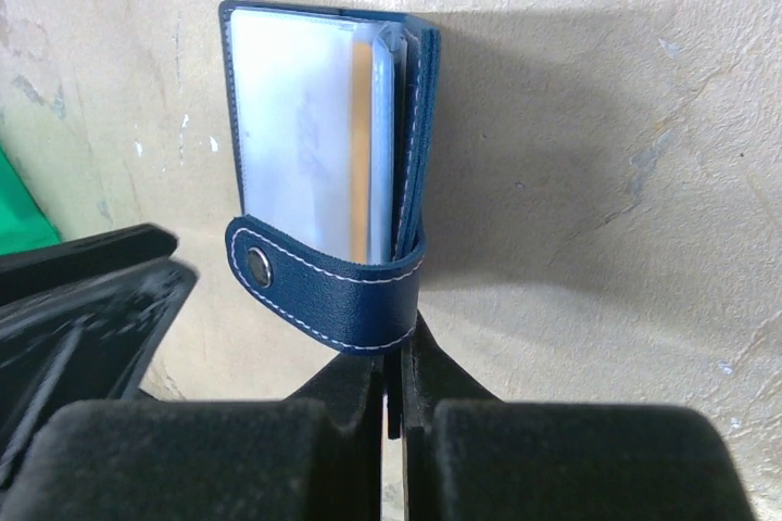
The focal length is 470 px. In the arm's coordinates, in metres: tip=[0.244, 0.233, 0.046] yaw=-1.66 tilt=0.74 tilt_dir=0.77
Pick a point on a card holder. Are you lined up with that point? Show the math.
Card holder: pixel (347, 301)
Going straight down, the gripper lands at: (450, 274)
Offset right in the picture ≈ 0.020 m (measured in the arm's xy plane; from this camera angle, the point appears left of the landing spot)
Offset up in the picture ≈ 0.033 m (measured in the arm's xy plane; from this camera angle, the point appears below the landing spot)
Picture right, in the arm's axes = (cos(yaw), sin(yaw)) = (cos(-1.66), sin(-1.66)) = (-0.089, -0.996)
Picture up, in the arm's axes = (-sin(yaw), cos(yaw)) = (0.996, -0.089)
Move = offset right × picture right + offset up × picture up = 0.020 × (-0.089, -0.996) + 0.033 × (0.996, -0.089) = (0.031, -0.023) m
Target = tip + move = (0.244, 0.233) + (0.031, -0.023) = (0.275, 0.210) m
Length of the move = √(0.031² + (-0.023)²) = 0.039 m
Lined up (within 0.02 m)? 0.039 ≥ 0.02, so no
